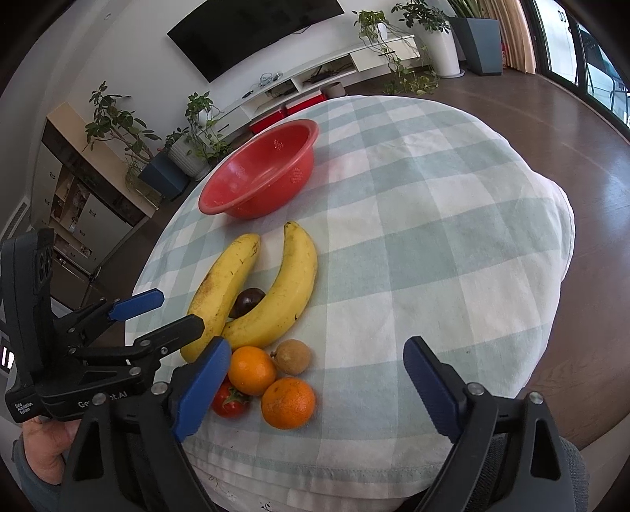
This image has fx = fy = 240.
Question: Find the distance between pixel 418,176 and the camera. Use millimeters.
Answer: 219 mm

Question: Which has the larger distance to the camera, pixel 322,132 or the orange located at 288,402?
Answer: Pixel 322,132

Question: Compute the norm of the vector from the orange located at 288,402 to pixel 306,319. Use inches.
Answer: 3.0 in

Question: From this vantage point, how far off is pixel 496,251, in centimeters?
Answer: 14.5 cm

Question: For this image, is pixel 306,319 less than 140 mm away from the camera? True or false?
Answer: False

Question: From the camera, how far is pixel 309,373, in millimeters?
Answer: 171 mm

